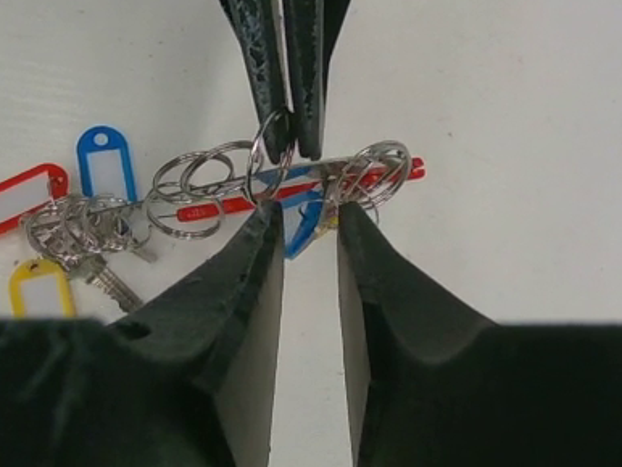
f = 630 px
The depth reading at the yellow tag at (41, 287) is 258 mm.
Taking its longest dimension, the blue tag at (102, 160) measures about 32 mm.
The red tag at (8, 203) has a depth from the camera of 260 mm.
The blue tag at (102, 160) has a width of 22 mm.
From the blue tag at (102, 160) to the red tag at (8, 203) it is 42 mm.
